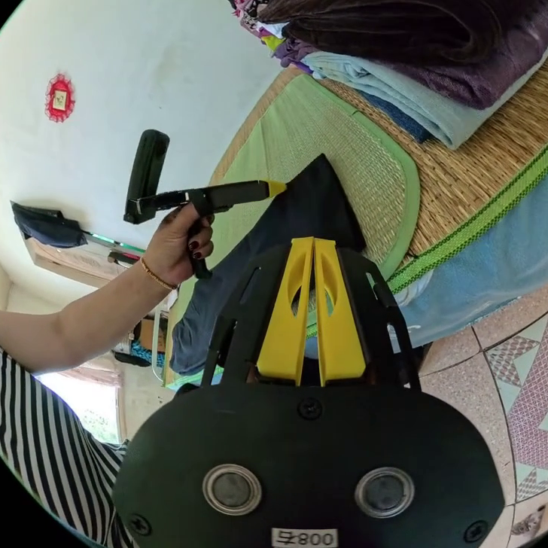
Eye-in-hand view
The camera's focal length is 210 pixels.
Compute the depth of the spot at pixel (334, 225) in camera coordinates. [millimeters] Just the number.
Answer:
199
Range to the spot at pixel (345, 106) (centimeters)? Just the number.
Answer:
23.0
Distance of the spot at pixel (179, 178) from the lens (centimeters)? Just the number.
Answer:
99.6
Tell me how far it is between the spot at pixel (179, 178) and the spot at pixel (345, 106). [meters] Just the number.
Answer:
1.007
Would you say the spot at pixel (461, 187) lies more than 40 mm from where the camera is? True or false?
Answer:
true
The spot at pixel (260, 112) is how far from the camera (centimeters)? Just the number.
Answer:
62.0
